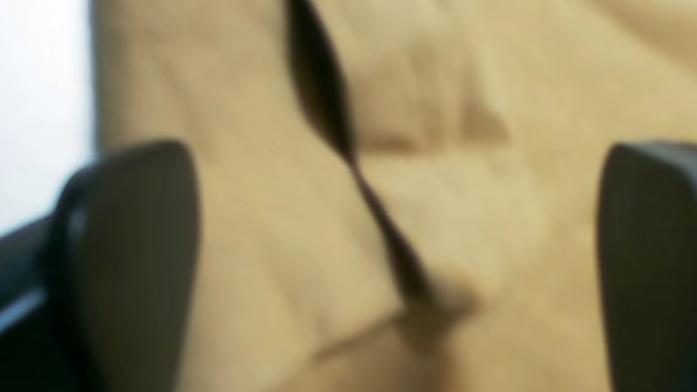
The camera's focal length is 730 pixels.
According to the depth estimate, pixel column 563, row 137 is 178 mm from the camera.
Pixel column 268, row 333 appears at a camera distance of 145 mm.
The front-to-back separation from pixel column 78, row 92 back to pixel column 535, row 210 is 33 mm.
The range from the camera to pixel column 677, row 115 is 194 mm.
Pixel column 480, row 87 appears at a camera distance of 166 mm.
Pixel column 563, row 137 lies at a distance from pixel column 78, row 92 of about 110 mm.
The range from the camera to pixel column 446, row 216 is 162 mm.
